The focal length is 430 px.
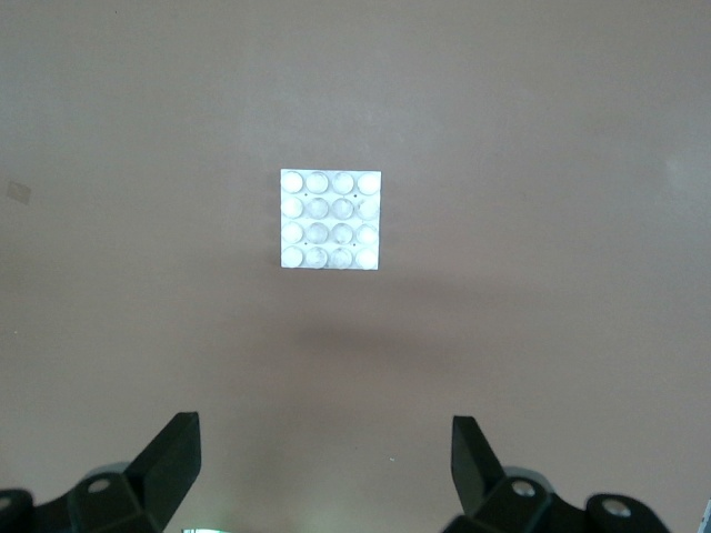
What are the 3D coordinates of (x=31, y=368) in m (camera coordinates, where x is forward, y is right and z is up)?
(0.602, -0.462, -0.141)

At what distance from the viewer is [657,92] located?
21.07 inches

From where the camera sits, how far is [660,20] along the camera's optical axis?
0.521 meters

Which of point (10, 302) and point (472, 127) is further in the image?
point (10, 302)

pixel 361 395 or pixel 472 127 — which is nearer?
pixel 472 127

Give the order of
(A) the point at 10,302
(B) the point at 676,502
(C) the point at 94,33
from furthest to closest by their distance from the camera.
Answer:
(B) the point at 676,502 → (A) the point at 10,302 → (C) the point at 94,33

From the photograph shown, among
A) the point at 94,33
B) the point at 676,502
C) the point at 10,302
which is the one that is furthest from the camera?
the point at 676,502

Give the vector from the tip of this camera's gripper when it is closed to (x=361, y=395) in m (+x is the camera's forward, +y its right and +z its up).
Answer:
(0.445, 0.015, -0.121)

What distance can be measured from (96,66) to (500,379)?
0.672 meters

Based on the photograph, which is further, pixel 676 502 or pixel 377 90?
pixel 676 502

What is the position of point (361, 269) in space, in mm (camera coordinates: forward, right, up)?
(565, 4, -1)

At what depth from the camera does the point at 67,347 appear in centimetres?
59.7

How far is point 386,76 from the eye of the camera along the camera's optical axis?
53.3 centimetres

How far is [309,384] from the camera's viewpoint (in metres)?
0.606

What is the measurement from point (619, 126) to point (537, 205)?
0.464 ft

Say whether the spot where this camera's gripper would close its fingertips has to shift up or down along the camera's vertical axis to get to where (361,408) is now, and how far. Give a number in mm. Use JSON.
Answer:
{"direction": "down", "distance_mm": 140}

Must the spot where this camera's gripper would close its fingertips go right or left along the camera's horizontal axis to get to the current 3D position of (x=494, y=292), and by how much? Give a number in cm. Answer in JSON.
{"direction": "right", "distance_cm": 19.6}

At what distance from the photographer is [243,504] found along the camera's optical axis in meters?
0.641

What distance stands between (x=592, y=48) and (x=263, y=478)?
73.2 centimetres

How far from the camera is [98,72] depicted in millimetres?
533

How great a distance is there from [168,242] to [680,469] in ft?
2.629

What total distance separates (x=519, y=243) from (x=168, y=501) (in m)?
0.529

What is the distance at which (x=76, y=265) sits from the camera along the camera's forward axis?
1.893 feet

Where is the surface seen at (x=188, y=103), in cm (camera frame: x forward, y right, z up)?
(54.0, -21.5, 20.8)

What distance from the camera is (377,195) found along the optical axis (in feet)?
1.805

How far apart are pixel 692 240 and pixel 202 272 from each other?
2.157ft

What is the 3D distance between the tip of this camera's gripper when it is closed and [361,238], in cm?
40.4
